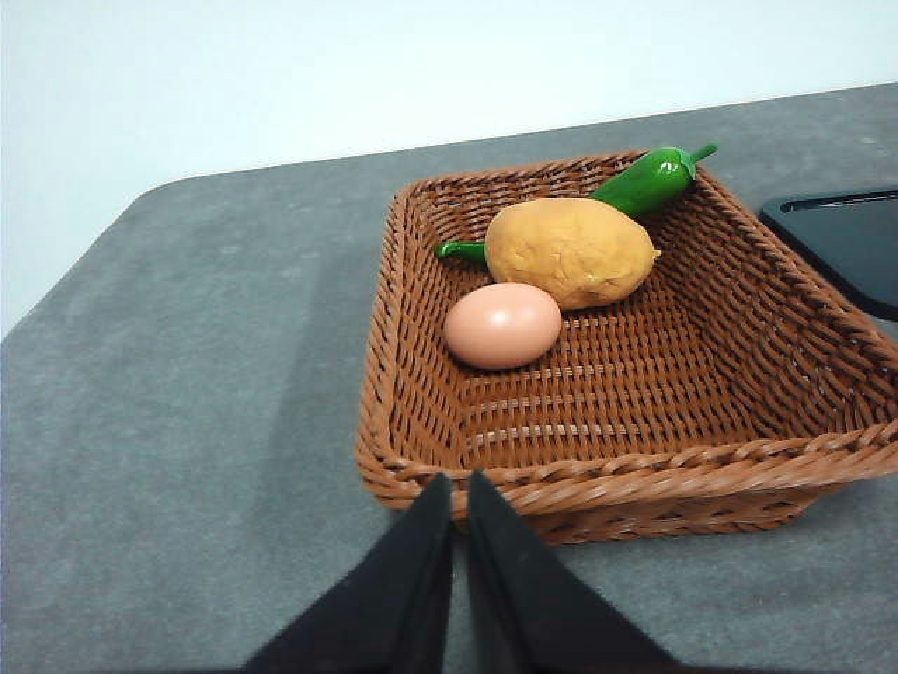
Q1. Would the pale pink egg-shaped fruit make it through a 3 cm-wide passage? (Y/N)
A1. N

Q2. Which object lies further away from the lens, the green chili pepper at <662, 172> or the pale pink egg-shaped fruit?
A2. Farther: the green chili pepper

